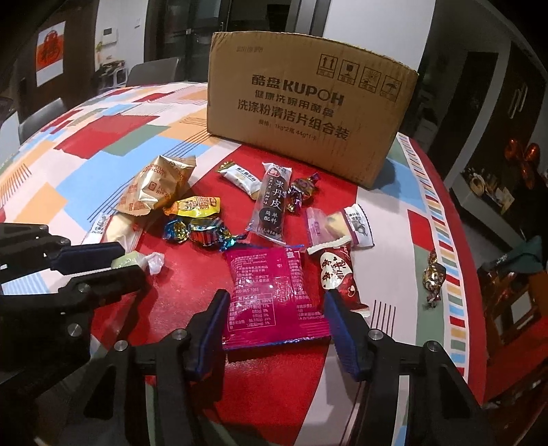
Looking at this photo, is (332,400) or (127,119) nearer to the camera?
(332,400)

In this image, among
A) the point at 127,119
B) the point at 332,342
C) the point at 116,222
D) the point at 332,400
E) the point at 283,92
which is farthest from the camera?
the point at 127,119

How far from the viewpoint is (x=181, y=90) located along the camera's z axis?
18.79 inches

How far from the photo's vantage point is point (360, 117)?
173mm

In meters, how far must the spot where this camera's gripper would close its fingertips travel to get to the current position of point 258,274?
0.02

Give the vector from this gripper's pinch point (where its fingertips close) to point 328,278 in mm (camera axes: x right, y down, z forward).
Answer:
(32, -9, 2)

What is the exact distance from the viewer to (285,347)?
11.3cm

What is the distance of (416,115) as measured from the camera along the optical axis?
2.40m

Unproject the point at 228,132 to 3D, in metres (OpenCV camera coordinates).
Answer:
(-0.064, -0.137, 0.249)

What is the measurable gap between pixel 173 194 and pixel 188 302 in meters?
0.09

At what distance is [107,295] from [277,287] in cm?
9.5

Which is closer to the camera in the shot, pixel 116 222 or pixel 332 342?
pixel 332 342

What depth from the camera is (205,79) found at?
131.0 centimetres

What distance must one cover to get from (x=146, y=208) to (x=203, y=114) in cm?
28.7

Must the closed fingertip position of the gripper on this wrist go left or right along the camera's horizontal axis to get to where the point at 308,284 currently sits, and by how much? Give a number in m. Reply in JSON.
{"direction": "right", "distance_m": 0.020}

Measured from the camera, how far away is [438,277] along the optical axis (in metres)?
0.14

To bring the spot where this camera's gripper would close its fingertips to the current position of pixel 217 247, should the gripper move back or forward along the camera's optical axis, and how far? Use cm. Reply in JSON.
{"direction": "forward", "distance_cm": 2.0}

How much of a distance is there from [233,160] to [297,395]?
9.04 inches

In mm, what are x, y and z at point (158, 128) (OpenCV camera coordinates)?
(-196, -179, 277)

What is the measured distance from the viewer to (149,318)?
0.353 ft

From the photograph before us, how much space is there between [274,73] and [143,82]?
925 mm

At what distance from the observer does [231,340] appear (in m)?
0.10

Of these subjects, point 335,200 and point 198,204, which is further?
point 335,200

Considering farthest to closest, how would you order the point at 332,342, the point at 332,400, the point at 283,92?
the point at 283,92
the point at 332,342
the point at 332,400

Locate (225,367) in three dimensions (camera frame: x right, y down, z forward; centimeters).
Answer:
(-2.9, 7.3, 10.0)

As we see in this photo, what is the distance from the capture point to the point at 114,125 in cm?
29.1

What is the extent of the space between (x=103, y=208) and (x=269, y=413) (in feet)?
0.72
